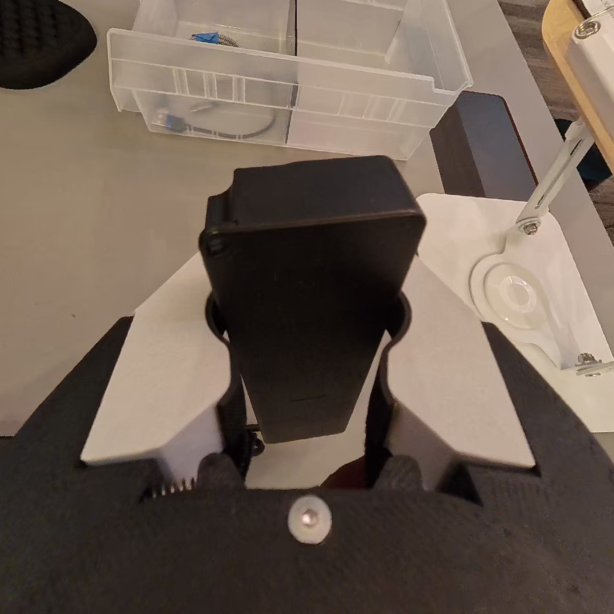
Depth reading at the point at 143,136? (in millimeters)
Answer: 328 millimetres
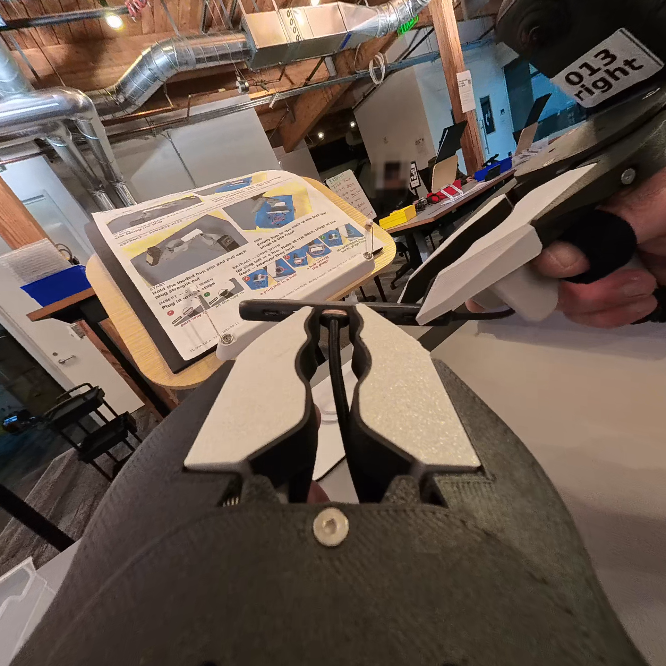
Depth reading at the point at 39,336? (in millimeters)
Answer: 2908 millimetres
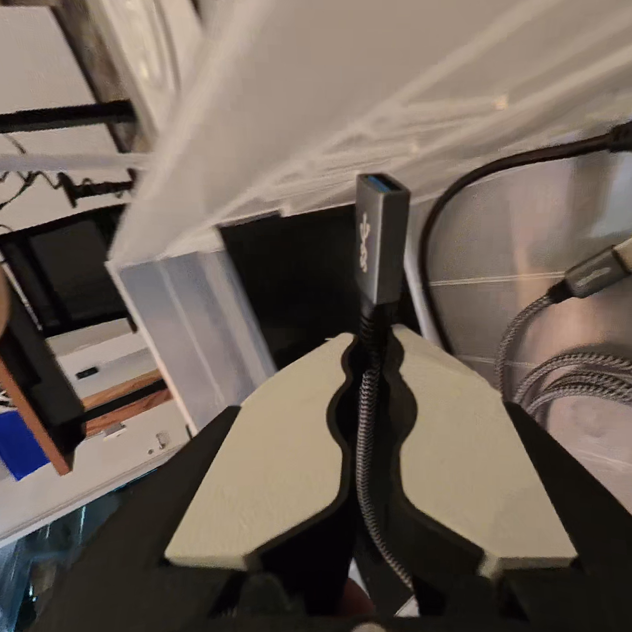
Depth reading at the point at 188,536? (in millimeters)
Answer: 65 millimetres
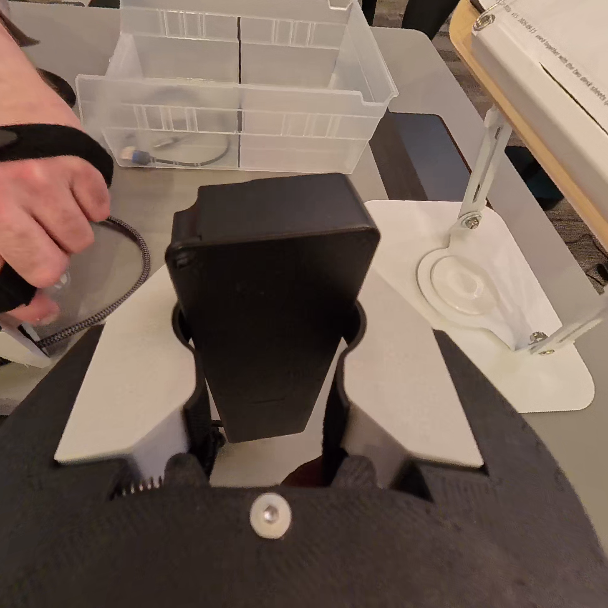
Depth reading at the point at 49,325? (in millimeters)
Answer: 250 millimetres
